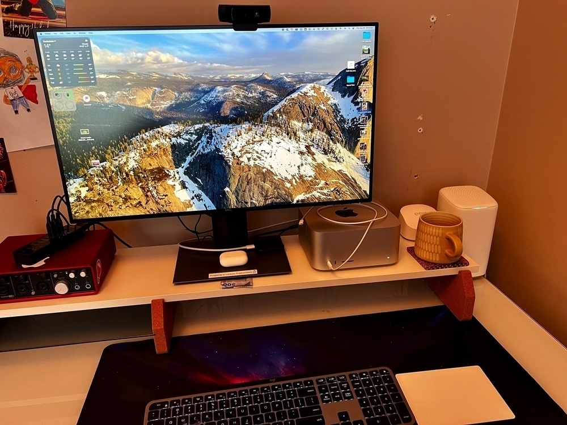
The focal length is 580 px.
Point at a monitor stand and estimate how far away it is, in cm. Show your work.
Pixel: (229, 239)
Edges: (177, 259), (283, 248)
Span in pixels = √((283 − 177)² + (259 − 248)²) = 107 px
Actual span ≈ 21.0 cm
Distance = focal length × actual span / span in pixels = 580 × 21.0 / 107 = 113.8 cm
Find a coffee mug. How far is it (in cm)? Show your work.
Pixel: (439, 237)
Edges: (438, 211), (440, 263)
Span in pixels = √((440 − 438)² + (263 − 211)²) = 52 px
Actual span ≈ 9.9 cm
Distance = focal length × actual span / span in pixels = 580 × 9.9 / 52 = 110.4 cm
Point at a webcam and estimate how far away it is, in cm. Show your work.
Pixel: (244, 16)
Edges: (218, 15), (271, 16)
Span in pixels = √((271 − 218)² + (16 − 15)²) = 53 px
Actual span ≈ 9.1 cm
Distance = focal length × actual span / span in pixels = 580 × 9.1 / 53 = 99.6 cm
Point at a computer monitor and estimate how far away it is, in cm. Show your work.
Pixel: (210, 119)
Edges: (51, 122), (371, 116)
Span in pixels = √((371 − 51)² + (122 − 116)²) = 320 px
Actual span ≈ 57.7 cm
Distance = focal length × actual span / span in pixels = 580 × 57.7 / 320 = 104.6 cm
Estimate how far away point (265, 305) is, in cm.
117.0
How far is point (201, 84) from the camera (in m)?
1.017
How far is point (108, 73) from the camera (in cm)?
98.6
